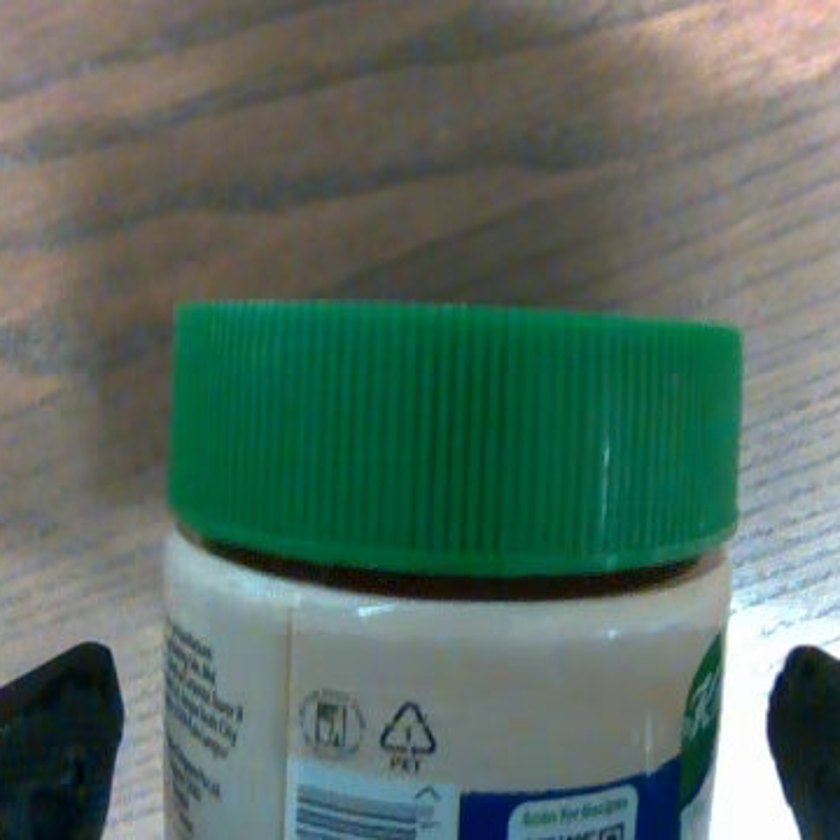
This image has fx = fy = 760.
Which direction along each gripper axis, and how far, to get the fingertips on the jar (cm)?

0.2 to the right, then 4.1 up, then 1.5 back

